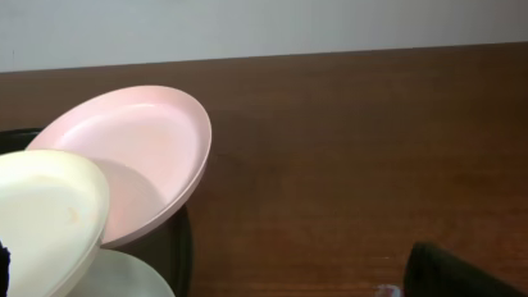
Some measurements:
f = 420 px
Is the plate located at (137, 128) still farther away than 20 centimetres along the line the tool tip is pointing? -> yes
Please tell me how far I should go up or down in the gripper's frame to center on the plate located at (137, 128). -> down by 11.2 centimetres
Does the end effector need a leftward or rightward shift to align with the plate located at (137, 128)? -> left
